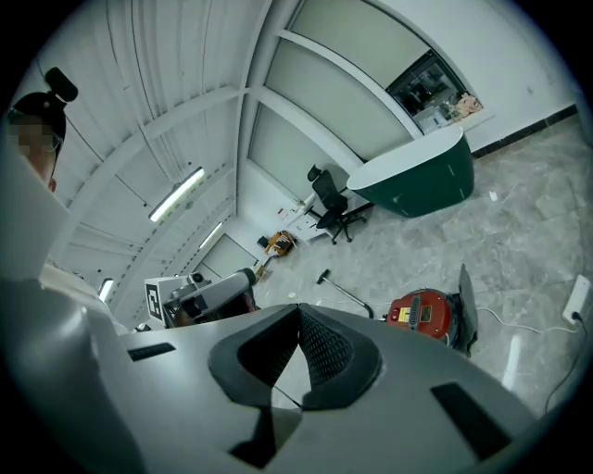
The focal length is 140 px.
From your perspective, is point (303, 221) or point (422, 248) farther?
point (303, 221)

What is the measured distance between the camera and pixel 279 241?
14.758ft

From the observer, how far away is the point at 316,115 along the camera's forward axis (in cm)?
160.5

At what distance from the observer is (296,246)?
4291 millimetres

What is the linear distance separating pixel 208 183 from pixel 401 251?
3.605 metres

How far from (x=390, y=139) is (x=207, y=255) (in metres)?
6.476

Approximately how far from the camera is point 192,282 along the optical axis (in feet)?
0.630

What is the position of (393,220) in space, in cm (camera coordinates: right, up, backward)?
(115.7, 20.0, -147.7)

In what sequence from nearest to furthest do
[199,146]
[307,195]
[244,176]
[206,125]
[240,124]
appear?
1. [206,125]
2. [199,146]
3. [240,124]
4. [307,195]
5. [244,176]

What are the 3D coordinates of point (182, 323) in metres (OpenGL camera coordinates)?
(-0.159, -0.120, -0.145)

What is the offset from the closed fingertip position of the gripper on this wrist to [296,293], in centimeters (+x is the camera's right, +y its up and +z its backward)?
(0.3, -88.7, -217.6)

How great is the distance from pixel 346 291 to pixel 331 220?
42.29 inches

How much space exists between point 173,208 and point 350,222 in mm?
3465

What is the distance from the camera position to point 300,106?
1589mm

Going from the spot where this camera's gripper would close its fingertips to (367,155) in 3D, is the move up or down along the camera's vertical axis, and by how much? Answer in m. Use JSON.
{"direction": "up", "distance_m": 1.230}

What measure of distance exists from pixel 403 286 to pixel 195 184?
3663 mm

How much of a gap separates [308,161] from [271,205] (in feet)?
6.055

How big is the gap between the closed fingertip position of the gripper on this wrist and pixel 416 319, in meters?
0.558

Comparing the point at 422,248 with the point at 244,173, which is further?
the point at 244,173

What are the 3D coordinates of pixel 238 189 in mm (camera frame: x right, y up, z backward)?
(-1860, 1559, -4217)

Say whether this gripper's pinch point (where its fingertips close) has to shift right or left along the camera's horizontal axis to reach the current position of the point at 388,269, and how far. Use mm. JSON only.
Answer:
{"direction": "right", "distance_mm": 846}

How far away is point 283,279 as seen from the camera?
3.237 metres

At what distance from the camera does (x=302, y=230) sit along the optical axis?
10.038 ft

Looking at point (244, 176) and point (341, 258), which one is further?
point (244, 176)

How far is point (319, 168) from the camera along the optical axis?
2.341 metres

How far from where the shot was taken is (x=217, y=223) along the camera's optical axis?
15.225 ft

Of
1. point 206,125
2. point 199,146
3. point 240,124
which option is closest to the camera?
point 206,125
